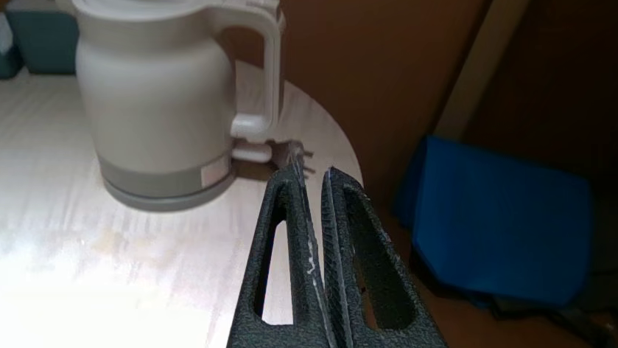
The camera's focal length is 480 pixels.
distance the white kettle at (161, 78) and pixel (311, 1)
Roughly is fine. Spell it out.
Forty-one centimetres
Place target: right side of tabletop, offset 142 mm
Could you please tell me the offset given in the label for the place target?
The offset given for the place target is 142 mm.
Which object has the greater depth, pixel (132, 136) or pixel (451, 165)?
Pixel (451, 165)
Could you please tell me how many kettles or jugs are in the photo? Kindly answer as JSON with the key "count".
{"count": 1}
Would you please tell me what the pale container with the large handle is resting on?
The pale container is resting on a light-coloured table with a rounded edge.
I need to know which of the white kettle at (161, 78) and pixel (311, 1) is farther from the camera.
Pixel (311, 1)
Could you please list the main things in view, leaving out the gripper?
Kettle or jug, table, blue object, dark teal object
